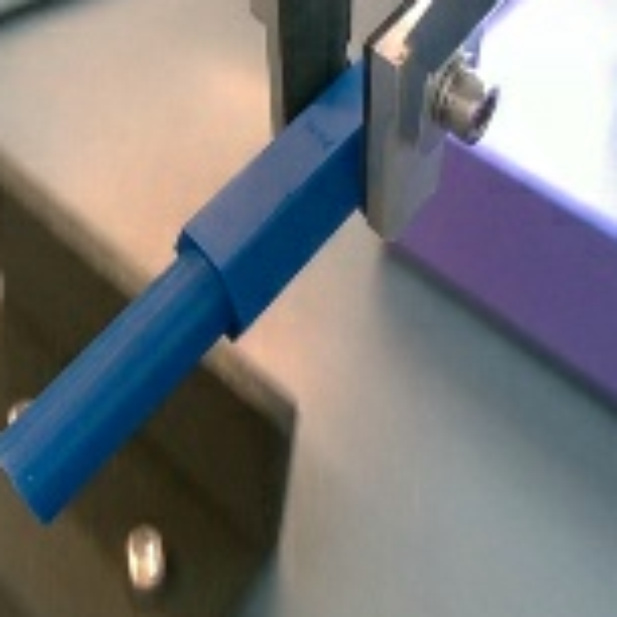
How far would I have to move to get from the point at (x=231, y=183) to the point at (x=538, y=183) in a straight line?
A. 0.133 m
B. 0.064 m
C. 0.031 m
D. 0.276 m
A.
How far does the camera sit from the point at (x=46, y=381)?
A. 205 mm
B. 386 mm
A.
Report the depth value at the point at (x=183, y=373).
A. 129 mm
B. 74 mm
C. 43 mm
A.
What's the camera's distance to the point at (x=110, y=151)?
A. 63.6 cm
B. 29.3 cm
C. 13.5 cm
B.
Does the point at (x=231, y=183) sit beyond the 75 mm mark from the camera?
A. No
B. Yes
B.
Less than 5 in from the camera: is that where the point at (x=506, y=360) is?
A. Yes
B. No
B.
